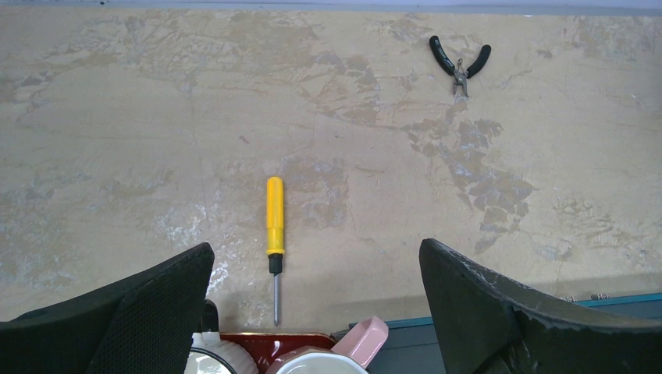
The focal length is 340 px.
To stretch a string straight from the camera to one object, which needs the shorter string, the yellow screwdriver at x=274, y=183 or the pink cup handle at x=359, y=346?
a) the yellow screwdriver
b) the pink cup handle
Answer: b
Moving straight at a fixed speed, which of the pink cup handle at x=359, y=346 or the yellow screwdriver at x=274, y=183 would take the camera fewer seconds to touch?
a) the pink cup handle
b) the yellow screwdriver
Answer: a
